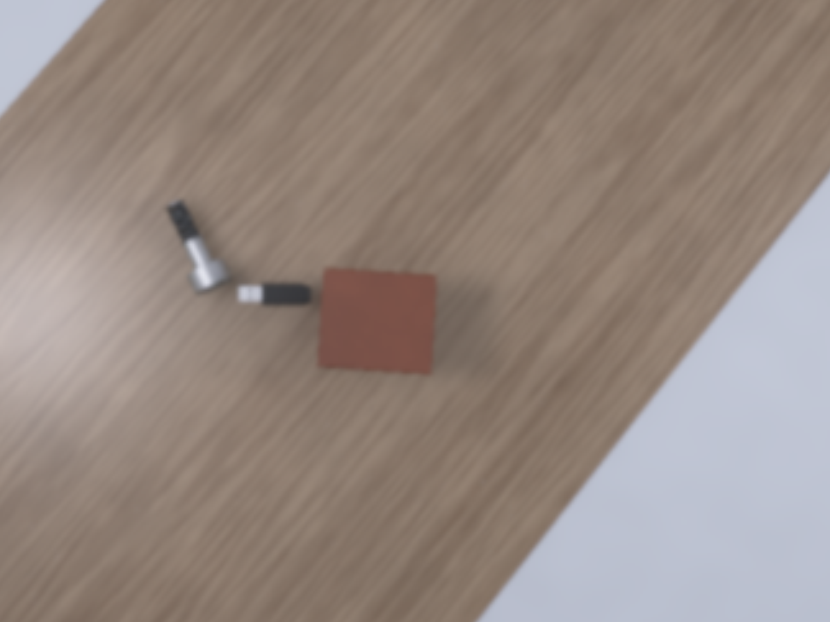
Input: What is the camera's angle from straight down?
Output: ~4 degrees
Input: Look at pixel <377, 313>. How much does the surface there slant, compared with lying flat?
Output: ~0 degrees
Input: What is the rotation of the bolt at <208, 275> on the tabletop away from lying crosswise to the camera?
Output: ~63 degrees
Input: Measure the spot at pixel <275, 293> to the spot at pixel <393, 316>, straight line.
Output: ~8 cm
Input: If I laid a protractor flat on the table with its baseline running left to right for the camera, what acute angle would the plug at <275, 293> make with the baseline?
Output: ~1 degree
